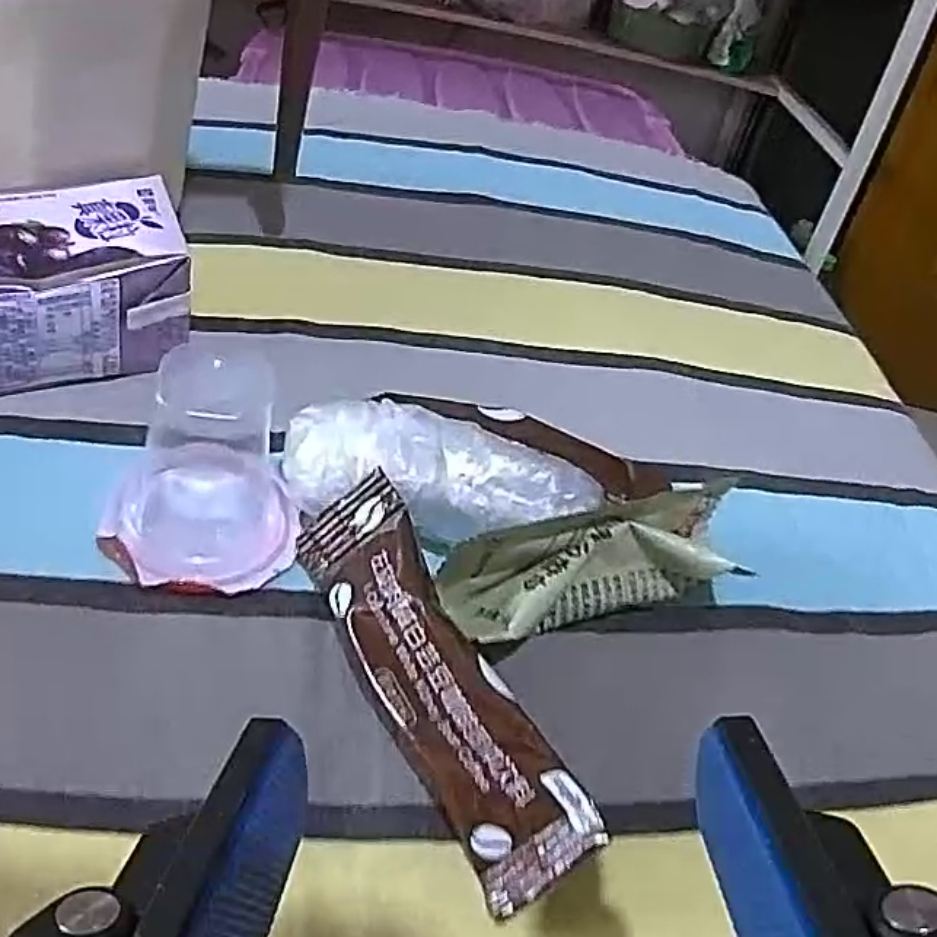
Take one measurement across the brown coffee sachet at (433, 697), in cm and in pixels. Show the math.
Actual span ≈ 2.3 cm
Opposite edges: (386, 724), (489, 667)
Span in the image = √((489 - 386)² + (724 - 667)²) = 118 px
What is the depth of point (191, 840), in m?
0.09
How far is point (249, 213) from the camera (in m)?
0.30
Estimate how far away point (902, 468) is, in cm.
29.2
